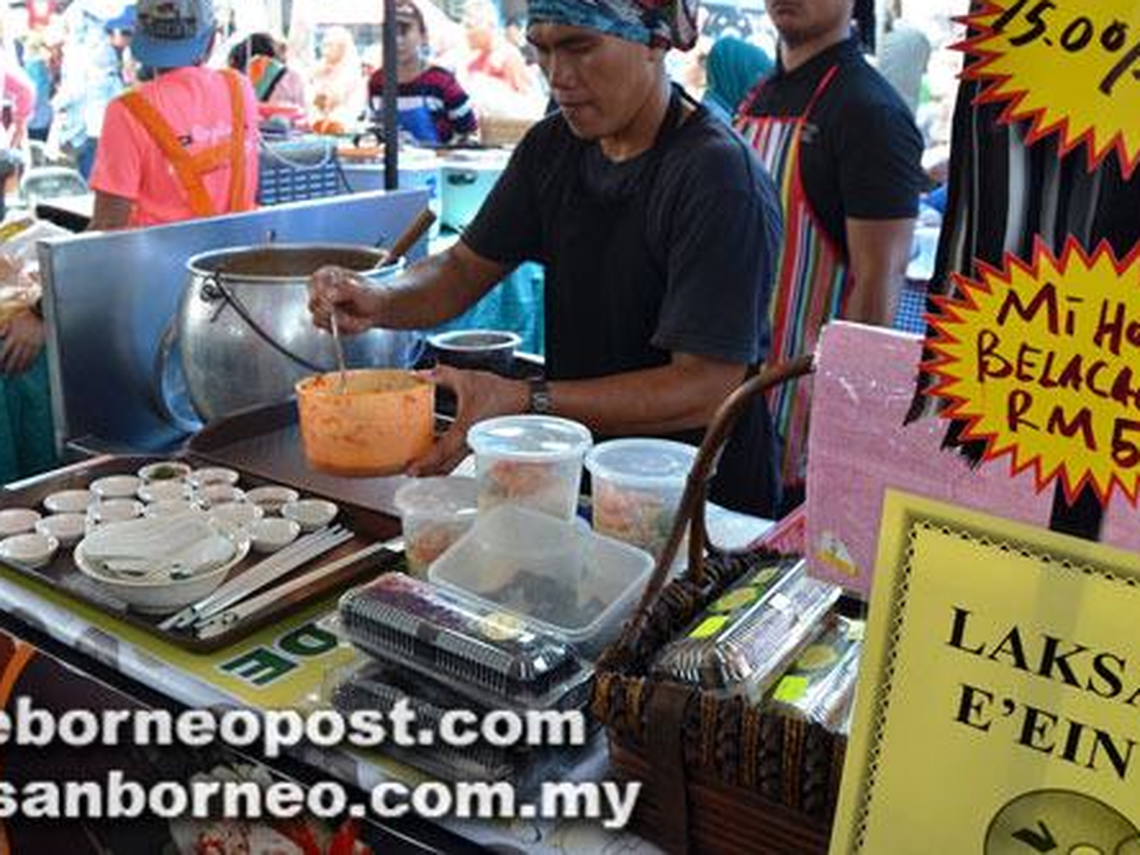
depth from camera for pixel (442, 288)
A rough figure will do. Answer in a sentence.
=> Pixel (442, 288) sits about 6 ft away.
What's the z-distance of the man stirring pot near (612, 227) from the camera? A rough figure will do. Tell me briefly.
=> About 6 ft from the camera.
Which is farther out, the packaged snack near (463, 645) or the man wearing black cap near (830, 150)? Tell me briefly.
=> The man wearing black cap, I'd say.
